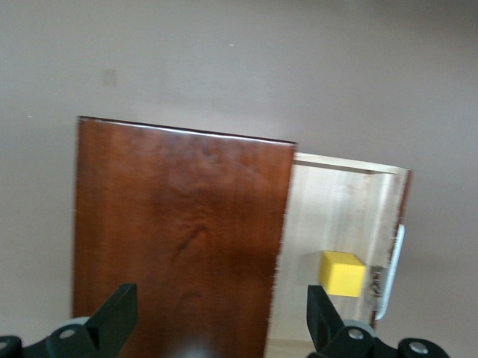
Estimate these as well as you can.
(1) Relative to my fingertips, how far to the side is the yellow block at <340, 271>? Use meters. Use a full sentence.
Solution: The off-center distance of the yellow block at <340, 271> from the gripper centerline is 0.154 meters right.
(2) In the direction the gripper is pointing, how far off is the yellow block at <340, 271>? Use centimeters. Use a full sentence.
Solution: Depth-wise, along the approach, the yellow block at <340, 271> lies in front of the fingers by 24.5 centimeters.
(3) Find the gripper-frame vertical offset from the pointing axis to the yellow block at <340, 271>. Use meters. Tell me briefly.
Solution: The gripper should go 0.089 meters down.
